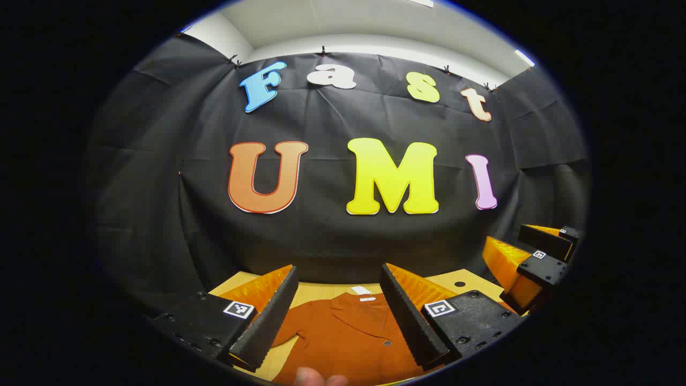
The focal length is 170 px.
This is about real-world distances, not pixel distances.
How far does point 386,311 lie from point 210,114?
1.194 m

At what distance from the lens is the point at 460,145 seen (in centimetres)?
61.0

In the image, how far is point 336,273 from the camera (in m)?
0.604

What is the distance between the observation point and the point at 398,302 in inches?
3.61

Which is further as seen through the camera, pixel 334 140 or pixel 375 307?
pixel 334 140

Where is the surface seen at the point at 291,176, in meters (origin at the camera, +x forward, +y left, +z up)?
(0.587, 0.176, 0.086)

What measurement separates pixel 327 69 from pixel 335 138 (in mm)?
474

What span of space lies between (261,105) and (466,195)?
39.67 inches

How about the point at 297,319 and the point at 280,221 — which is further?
the point at 280,221

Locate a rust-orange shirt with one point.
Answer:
(343, 332)

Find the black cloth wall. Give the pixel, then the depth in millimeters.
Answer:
(343, 236), 576 millimeters

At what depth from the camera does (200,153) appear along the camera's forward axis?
1.850ft

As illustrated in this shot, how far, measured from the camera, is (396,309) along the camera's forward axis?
0.300 feet

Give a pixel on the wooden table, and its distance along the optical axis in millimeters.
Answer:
(461, 281), 499 millimeters

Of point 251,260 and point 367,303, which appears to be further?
point 251,260

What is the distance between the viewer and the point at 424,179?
0.586 metres

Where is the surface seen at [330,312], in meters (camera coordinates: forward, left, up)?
(0.418, 0.030, -0.405)

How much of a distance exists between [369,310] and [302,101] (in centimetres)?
92.6

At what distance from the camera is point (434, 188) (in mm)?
592

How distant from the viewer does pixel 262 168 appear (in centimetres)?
58.9
